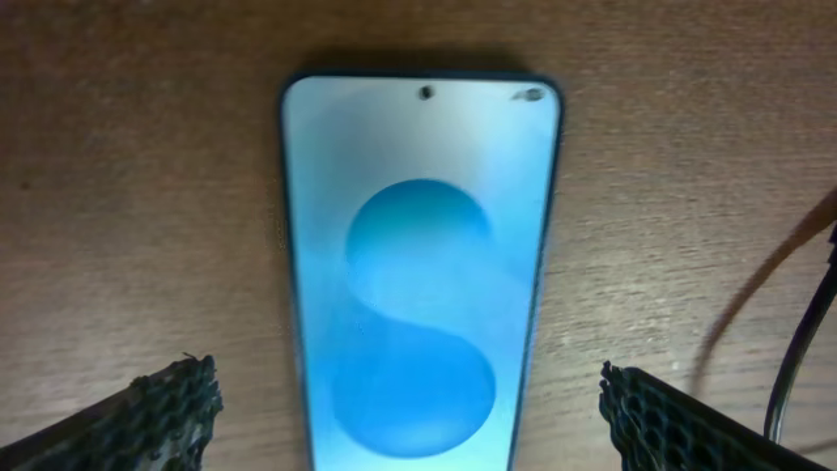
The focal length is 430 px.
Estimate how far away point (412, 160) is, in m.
0.119
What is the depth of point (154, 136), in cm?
11.4
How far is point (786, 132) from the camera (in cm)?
13.7
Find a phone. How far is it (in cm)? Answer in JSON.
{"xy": [420, 152], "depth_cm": 11.8}
